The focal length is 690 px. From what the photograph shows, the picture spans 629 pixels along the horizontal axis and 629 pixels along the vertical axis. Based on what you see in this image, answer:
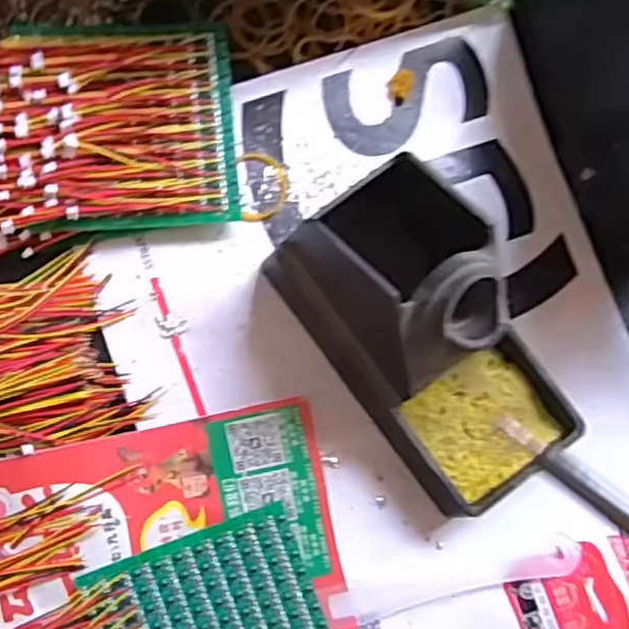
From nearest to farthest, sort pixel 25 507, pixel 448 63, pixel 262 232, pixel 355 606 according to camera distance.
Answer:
1. pixel 25 507
2. pixel 355 606
3. pixel 262 232
4. pixel 448 63

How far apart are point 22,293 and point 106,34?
128mm

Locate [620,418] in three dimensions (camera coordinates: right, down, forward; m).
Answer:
(0.148, 0.055, 0.374)

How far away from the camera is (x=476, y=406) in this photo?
0.334 m

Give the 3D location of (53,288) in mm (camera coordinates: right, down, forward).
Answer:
(-119, -13, 307)

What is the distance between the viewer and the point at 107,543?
0.942ft

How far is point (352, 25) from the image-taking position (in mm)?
372

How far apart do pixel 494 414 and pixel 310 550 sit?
10.4cm

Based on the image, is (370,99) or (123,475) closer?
(123,475)

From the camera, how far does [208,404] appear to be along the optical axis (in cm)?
31.8

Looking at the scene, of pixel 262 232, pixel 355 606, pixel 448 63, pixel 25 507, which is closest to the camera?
pixel 25 507

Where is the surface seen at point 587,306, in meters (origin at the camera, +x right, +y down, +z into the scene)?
(0.132, 0.000, 0.384)

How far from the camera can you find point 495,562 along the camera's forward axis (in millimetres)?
336

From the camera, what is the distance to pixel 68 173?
30.3 cm

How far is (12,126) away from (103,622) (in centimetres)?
22.1

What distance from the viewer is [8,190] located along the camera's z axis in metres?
0.293

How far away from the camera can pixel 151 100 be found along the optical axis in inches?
13.07

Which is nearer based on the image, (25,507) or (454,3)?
(25,507)

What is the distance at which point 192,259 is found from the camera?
335 millimetres

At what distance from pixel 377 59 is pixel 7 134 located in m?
0.184

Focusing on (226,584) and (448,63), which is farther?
(448,63)

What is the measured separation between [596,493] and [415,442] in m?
0.124
